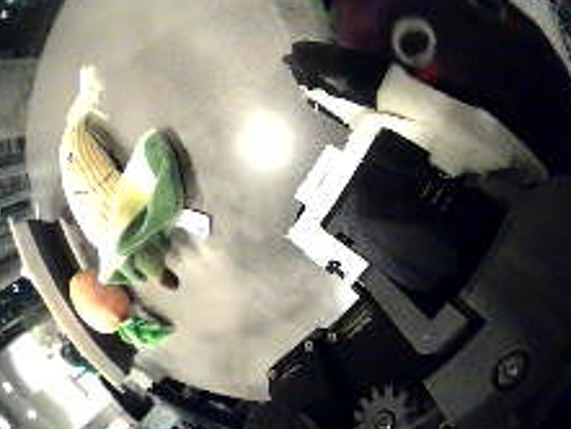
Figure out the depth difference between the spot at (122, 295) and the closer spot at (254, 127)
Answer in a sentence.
Along the optical axis, the spot at (122, 295) is offset behind the spot at (254, 127) by 11.0 cm.
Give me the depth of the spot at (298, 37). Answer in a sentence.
Along the camera's viewing axis, the spot at (298, 37) is 8.4 cm out.
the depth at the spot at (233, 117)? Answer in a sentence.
The range from the camera to the spot at (233, 117) is 11.1 cm.
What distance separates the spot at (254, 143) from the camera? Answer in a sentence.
In camera coordinates, the spot at (254, 143) has a depth of 11.4 cm.
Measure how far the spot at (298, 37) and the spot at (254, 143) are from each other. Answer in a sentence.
A string stretched from the spot at (298, 37) to the spot at (254, 143) would measure 7.0 cm.
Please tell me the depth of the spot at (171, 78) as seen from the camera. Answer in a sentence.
The camera sees the spot at (171, 78) at a depth of 10.9 cm.
